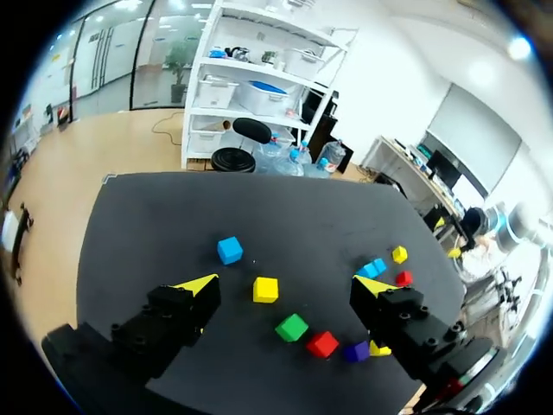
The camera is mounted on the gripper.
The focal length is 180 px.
Calculate the distance from the spot at pixel <152, 88> to the spot at pixel <324, 216>.
[a] 1552.7 cm
[b] 350.5 cm
[c] 737.7 cm
[d] 3267.8 cm
b

How far does the spot at pixel <244, 254> lie from the point of view of this shot?
[a] 30.2 cm
[b] 59.2 cm
a

Depth comparison between the spot at pixel <152, 88> and the spot at pixel <305, 270>: which is farther?
[a] the spot at pixel <305, 270>
[b] the spot at pixel <152, 88>
b

Measure the straight-line distance from the spot at pixel <225, 86> to the spot at pixel <244, 254>.
[a] 434.4 cm
[b] 70.1 cm
[c] 128.7 cm
[d] 236.5 cm
c

Say how far the spot at pixel <295, 170> is from the spot at pixel <240, 193>.
[a] 97.8 cm
[b] 270.8 cm
[c] 162.8 cm
a

